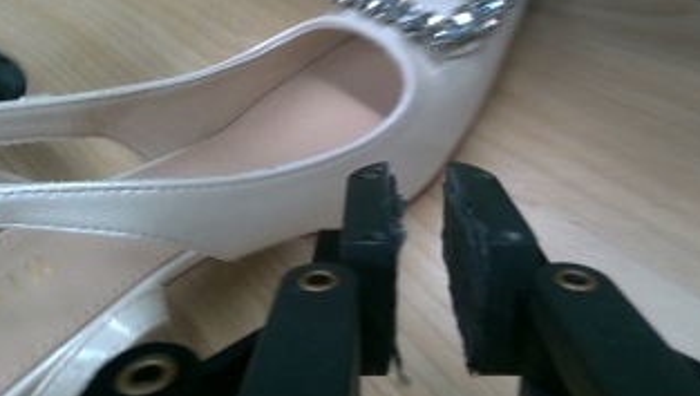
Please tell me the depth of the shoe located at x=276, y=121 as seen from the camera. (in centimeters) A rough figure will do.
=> ~18 centimetres
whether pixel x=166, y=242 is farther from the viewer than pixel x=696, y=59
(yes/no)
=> No
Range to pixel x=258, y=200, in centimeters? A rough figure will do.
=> ~13 centimetres
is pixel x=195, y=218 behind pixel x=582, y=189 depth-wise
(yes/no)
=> No
